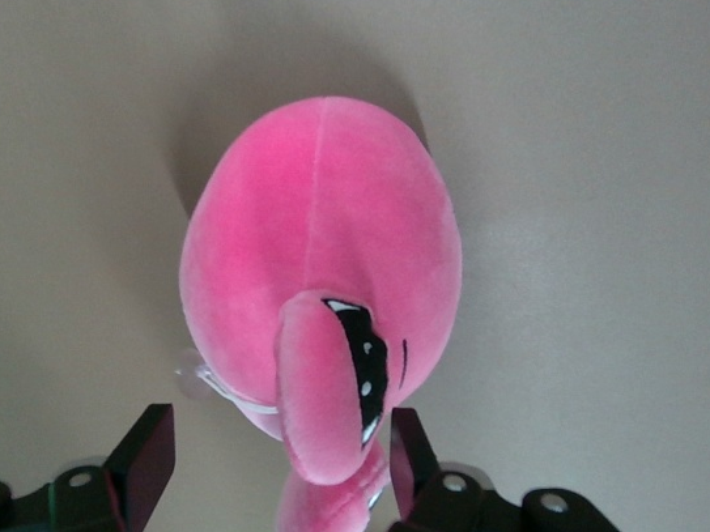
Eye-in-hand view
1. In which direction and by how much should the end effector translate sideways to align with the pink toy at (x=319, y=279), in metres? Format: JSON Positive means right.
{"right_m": 0.012}
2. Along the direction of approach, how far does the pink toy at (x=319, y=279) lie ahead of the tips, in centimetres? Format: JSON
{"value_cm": 3.0}
